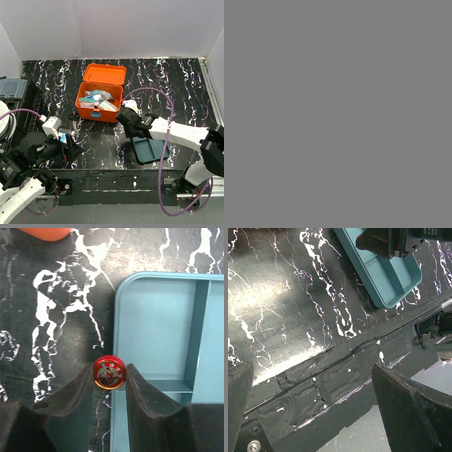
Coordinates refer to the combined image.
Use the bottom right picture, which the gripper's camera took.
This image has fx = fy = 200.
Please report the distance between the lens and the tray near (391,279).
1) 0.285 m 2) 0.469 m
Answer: 2) 0.469 m
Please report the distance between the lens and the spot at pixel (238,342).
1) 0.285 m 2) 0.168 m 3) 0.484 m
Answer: 1) 0.285 m
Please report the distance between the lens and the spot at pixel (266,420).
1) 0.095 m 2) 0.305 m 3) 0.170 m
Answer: 2) 0.305 m
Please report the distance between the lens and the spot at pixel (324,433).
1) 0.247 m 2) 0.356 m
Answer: 2) 0.356 m
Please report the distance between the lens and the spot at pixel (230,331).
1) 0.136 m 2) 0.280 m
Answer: 2) 0.280 m
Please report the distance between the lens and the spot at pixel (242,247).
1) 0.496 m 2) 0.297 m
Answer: 2) 0.297 m
